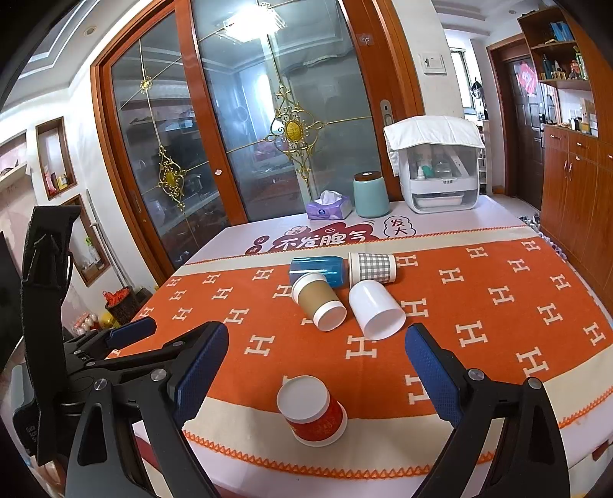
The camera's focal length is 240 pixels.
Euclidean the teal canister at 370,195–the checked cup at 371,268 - 15.2 in
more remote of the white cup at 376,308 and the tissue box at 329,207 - the tissue box
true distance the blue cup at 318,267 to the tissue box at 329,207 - 15.7 in
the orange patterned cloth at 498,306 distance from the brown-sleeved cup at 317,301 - 13.2 in
